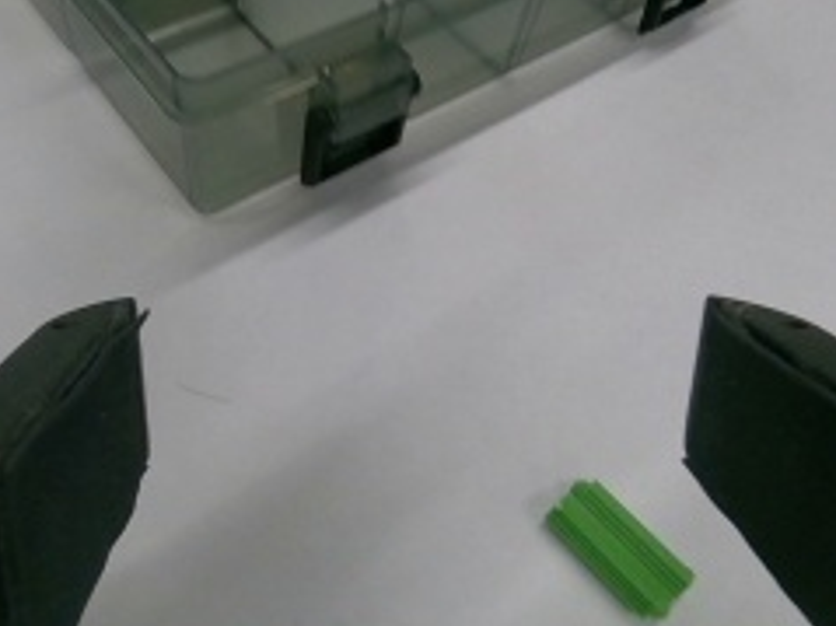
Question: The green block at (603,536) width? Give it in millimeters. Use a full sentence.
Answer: From the image, the width of the green block at (603,536) is estimated at 12 millimeters.

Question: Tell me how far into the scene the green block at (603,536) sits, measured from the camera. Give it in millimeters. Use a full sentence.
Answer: The green block at (603,536) is at a depth of 139 millimeters.

